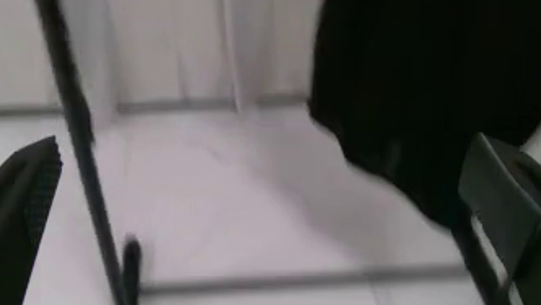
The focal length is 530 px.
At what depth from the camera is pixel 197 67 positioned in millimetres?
1452

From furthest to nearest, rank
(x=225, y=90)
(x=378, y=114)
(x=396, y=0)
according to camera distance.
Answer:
1. (x=225, y=90)
2. (x=378, y=114)
3. (x=396, y=0)

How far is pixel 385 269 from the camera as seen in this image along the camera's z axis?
44.14 inches

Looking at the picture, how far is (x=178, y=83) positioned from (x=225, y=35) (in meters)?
0.20

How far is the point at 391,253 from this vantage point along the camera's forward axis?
1160 mm

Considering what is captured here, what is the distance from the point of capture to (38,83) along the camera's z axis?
1402 millimetres

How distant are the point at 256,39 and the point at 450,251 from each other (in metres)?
0.71

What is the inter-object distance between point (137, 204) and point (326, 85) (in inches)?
23.77

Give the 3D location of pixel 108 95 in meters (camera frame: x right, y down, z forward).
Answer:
(-0.435, -0.152, 1.399)

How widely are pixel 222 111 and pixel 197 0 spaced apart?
315 millimetres

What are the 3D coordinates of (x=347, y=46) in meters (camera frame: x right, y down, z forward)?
(0.104, -0.145, 0.750)

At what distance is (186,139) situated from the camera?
1404 mm

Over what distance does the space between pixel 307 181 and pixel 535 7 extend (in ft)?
2.67

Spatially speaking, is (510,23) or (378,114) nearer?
(510,23)

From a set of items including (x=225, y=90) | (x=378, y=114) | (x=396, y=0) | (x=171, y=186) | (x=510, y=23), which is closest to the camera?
(x=510, y=23)

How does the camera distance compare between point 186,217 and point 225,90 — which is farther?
point 225,90

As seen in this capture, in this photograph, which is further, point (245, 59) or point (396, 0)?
point (245, 59)

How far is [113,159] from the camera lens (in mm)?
1335

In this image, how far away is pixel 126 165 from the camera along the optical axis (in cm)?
131.5

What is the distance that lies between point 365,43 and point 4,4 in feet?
3.13

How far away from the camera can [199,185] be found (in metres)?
1.28

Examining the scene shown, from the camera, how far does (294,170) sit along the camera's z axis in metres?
1.34

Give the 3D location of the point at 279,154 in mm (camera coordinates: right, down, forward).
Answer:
(20, 6, 1380)
